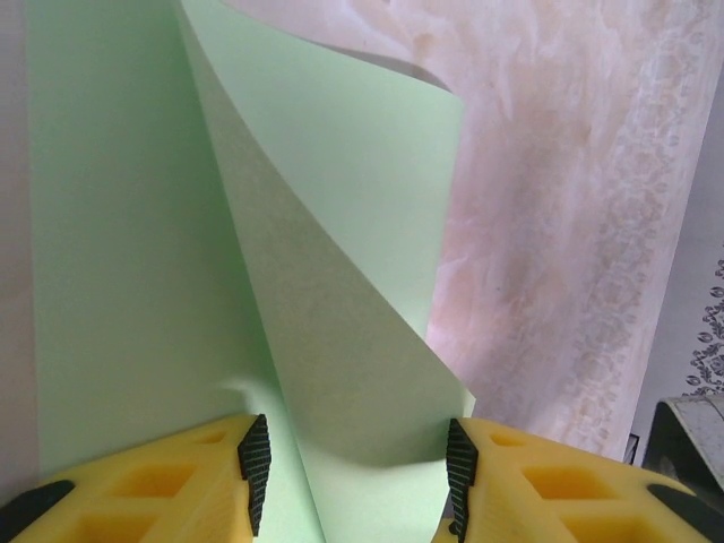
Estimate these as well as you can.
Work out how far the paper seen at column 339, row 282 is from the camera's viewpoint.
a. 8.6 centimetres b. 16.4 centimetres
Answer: a. 8.6 centimetres
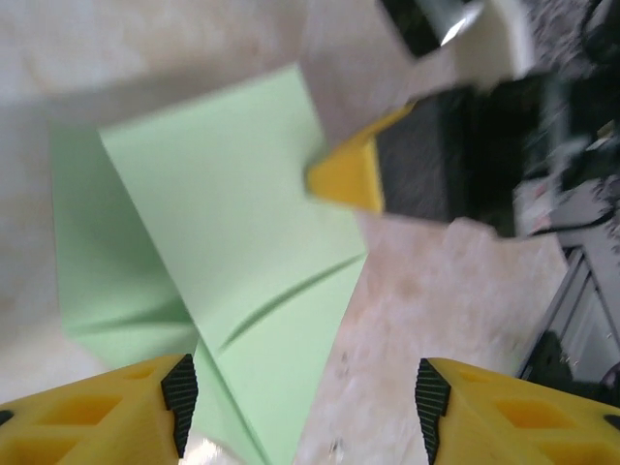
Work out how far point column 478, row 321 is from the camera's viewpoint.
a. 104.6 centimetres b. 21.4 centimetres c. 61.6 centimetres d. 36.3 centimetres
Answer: d. 36.3 centimetres
